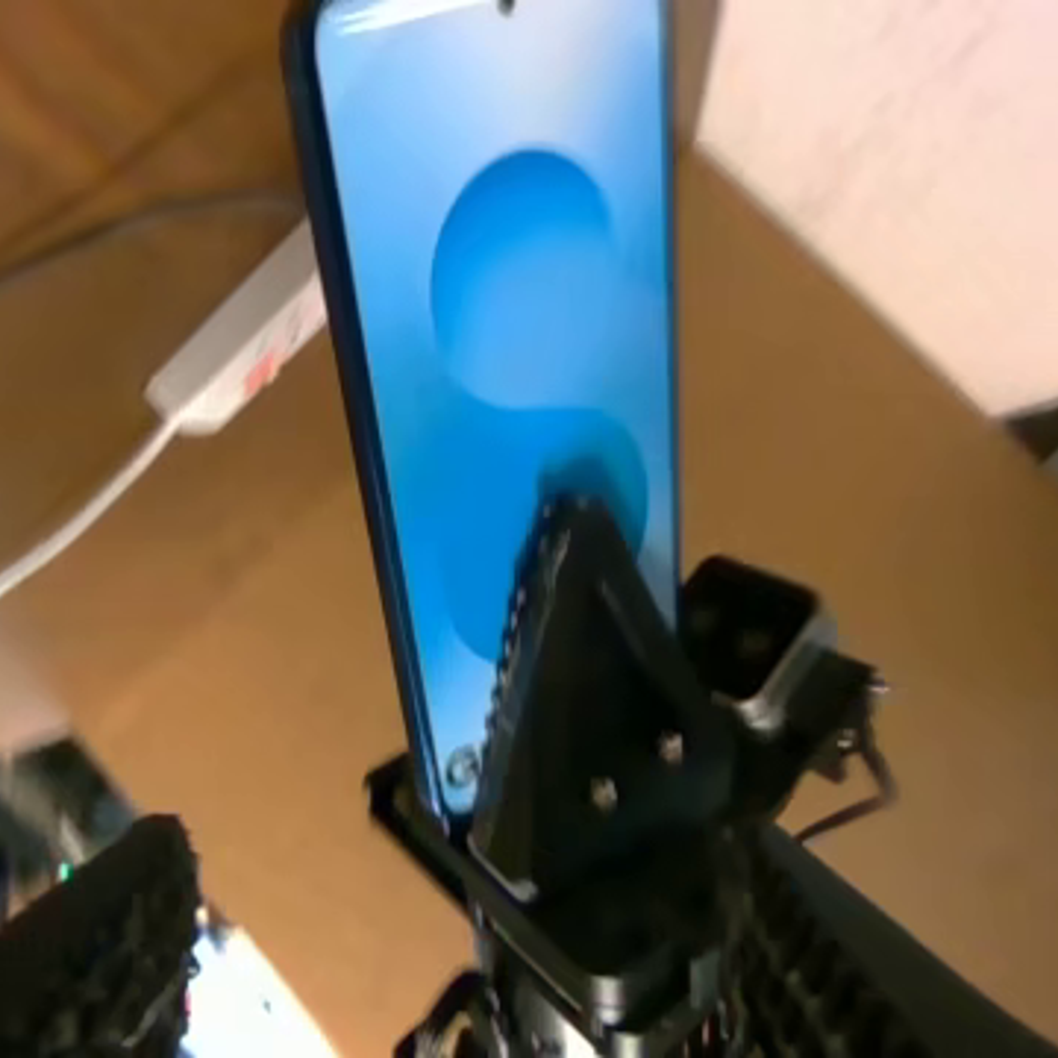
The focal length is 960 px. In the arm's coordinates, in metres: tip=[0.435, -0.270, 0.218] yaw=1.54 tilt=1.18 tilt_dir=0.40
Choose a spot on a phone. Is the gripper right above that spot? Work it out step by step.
Phone: at (477, 104)
Spot straight below the gripper: left of the picture
Gap right in the picture ≈ 0.075 m
Gap up in the picture ≈ -0.040 m
Picture right, in the arm's axes = (cos(yaw), sin(yaw)) = (cos(1.54), sin(1.54)) = (0.031, 1.000)
Picture up, in the arm's axes = (-sin(yaw), cos(yaw)) = (-1.000, 0.031)
Move = gap right × picture right + gap up × picture up = 0.075 × (0.031, 1.000) + (-0.040) × (-1.000, 0.031) = (0.042, 0.074) m
Goal = tip + move = (0.435, -0.270) + (0.042, 0.074) = (0.477, -0.196) m
Distance to move = √(0.042² + 0.074²) = 0.085 m
Lined up (within 0.02 m)? 0.085 ≥ 0.02, so no
